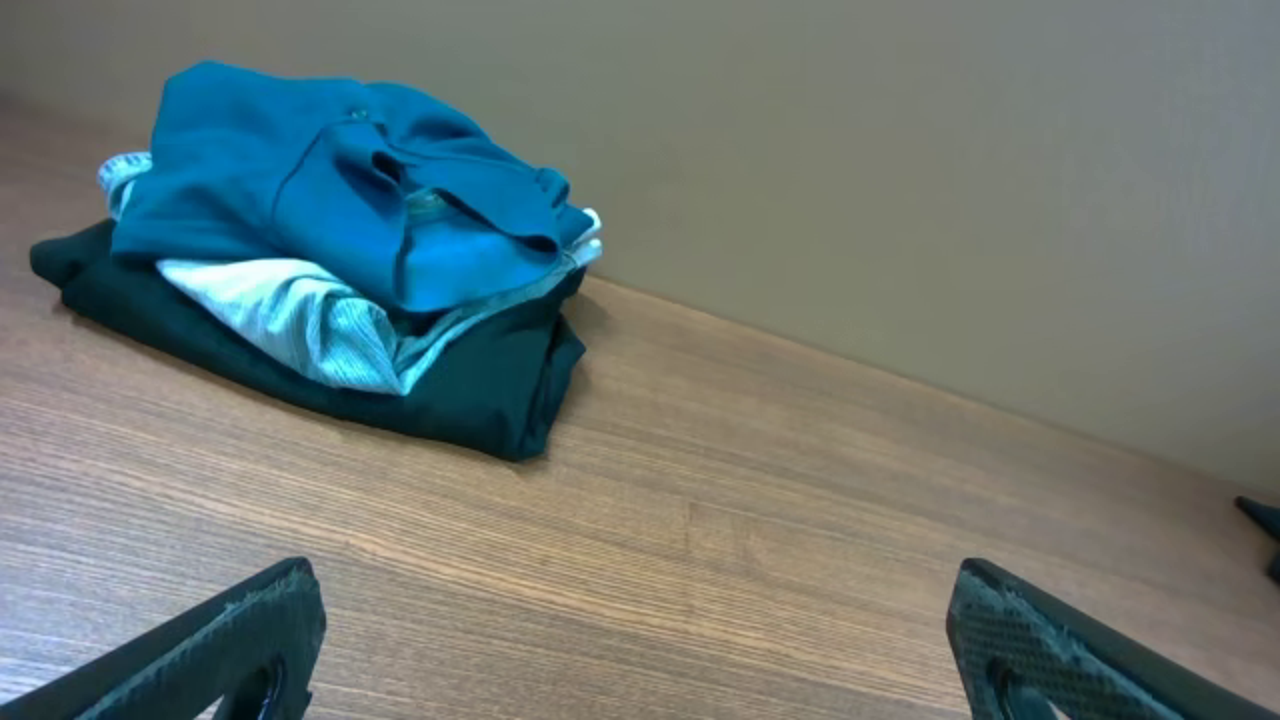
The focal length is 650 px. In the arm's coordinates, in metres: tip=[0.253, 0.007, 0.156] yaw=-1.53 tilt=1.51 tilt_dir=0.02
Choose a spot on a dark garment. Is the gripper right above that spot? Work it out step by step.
Dark garment: at (481, 371)
Going straight down, the gripper lands: below the picture
Error right in the picture ~ -0.048 m
Error up in the picture ~ 0.250 m
Picture right, in the arm's axes = (cos(yaw), sin(yaw)) = (cos(-1.53), sin(-1.53)) = (0.041, -0.999)
Picture up, in the arm's axes = (-sin(yaw), cos(yaw)) = (0.999, 0.041)
Move = error right * picture right + error up * picture up = -0.048 * (0.041, -0.999) + 0.250 * (0.999, 0.041) = (0.248, 0.058) m
Goal = tip + move = (0.253, 0.007) + (0.248, 0.058) = (0.501, 0.065) m
Distance to move = sqrt(0.248**2 + 0.058**2) = 0.255 m
Lined up (within 0.02 m)? 0.255 >= 0.02, so no
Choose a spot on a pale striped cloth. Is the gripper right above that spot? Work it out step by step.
Pale striped cloth: at (319, 319)
Going straight down, the gripper lands: below the picture
Error right in the picture ~ -0.130 m
Error up in the picture ~ 0.226 m
Picture right, in the arm's axes = (cos(yaw), sin(yaw)) = (cos(-1.53), sin(-1.53)) = (0.041, -0.999)
Picture up, in the arm's axes = (-sin(yaw), cos(yaw)) = (0.999, 0.041)
Move = error right * picture right + error up * picture up = -0.130 * (0.041, -0.999) + 0.226 * (0.999, 0.041) = (0.220, 0.139) m
Goal = tip + move = (0.253, 0.007) + (0.220, 0.139) = (0.473, 0.146) m
Distance to move = sqrt(0.220**2 + 0.139**2) = 0.260 m
Lined up (within 0.02 m)? 0.260 >= 0.02, so no
